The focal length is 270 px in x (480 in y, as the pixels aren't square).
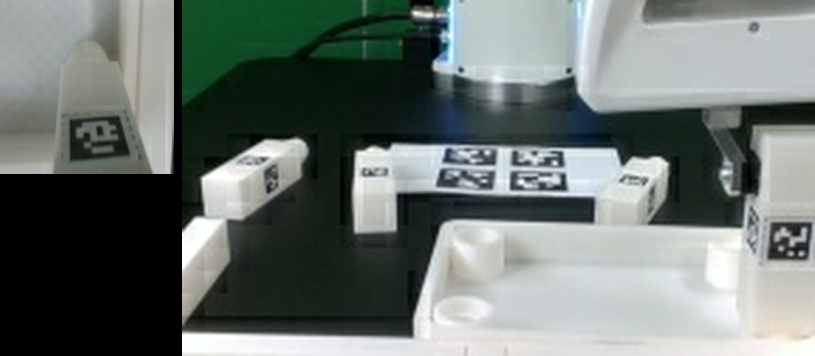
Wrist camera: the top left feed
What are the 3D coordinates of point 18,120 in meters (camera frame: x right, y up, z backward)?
(-0.045, -0.012, -0.174)

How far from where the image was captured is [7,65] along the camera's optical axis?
168mm

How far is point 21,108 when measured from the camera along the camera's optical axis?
173mm

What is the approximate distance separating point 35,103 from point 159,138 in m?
0.079

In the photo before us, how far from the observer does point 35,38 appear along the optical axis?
0.547 ft

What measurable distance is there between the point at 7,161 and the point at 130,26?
84mm

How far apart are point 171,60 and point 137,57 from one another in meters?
0.020

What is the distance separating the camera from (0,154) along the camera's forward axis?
16.2cm

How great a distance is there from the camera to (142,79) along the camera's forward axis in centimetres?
15.2

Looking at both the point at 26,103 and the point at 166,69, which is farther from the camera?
the point at 26,103

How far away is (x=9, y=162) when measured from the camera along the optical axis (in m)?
0.157

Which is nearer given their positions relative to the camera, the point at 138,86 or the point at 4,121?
the point at 138,86

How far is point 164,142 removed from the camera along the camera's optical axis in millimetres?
159

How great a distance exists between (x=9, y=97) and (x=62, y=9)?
0.153 ft

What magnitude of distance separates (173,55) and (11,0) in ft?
0.314

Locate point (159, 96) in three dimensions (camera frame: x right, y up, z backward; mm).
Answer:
(41, -3, -154)

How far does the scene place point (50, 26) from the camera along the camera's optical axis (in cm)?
16.6

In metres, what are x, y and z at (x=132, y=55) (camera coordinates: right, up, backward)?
(0.025, 0.010, -0.148)

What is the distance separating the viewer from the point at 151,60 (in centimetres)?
15.0

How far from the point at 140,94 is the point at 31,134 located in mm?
72
